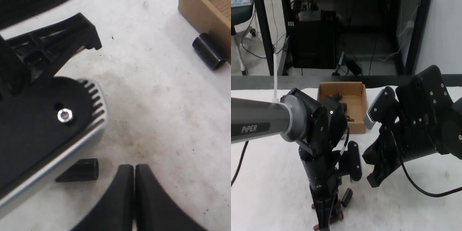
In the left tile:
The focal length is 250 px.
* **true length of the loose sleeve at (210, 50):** 3.7 centimeters
